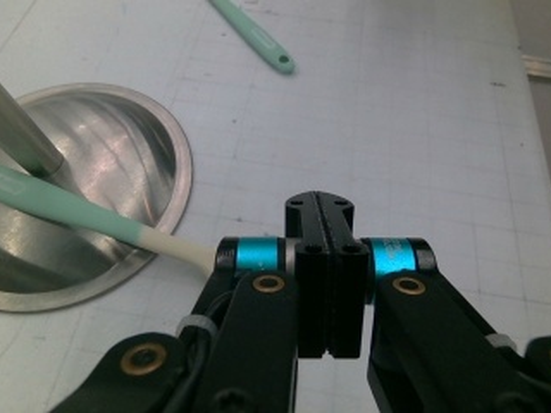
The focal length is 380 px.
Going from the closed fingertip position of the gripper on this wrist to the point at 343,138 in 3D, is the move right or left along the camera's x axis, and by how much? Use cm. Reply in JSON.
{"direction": "right", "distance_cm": 3.2}

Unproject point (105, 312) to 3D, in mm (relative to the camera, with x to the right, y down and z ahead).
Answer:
(-83, 52, 183)

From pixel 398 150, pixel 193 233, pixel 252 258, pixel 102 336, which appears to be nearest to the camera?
pixel 252 258

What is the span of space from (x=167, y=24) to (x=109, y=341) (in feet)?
0.736

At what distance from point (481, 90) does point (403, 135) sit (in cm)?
7.5

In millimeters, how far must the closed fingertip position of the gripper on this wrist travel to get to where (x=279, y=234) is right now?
92

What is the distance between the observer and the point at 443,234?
0.208 m

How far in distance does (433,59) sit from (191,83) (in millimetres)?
175

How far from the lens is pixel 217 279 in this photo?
0.235 feet

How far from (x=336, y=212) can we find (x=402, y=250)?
0.057ft

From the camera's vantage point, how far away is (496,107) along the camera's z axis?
0.253 m

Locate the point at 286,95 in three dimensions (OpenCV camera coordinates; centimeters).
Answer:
(0.8, -7.4, 25.1)

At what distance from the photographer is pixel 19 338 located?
0.580 ft

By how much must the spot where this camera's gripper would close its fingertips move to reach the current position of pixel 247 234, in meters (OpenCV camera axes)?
(-0.026, 0.008, 0.091)

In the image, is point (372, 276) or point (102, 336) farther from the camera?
point (102, 336)

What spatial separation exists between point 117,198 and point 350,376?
0.496ft

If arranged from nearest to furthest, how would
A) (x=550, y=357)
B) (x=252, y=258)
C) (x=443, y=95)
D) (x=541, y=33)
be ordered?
(x=550, y=357) < (x=252, y=258) < (x=443, y=95) < (x=541, y=33)

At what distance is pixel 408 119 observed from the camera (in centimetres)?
24.5

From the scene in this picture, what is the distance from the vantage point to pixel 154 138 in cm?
22.6

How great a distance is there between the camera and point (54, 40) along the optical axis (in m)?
0.268

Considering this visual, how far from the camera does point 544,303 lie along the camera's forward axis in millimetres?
191

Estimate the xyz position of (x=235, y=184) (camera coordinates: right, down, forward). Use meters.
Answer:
(-0.023, -0.013, 0.218)

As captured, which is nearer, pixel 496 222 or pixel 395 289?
pixel 395 289

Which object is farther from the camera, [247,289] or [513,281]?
[513,281]

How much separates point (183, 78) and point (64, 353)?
18.0 cm

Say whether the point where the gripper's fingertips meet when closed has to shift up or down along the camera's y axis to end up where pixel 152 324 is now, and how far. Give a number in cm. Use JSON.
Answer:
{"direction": "down", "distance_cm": 5.0}

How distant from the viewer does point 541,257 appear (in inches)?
7.99
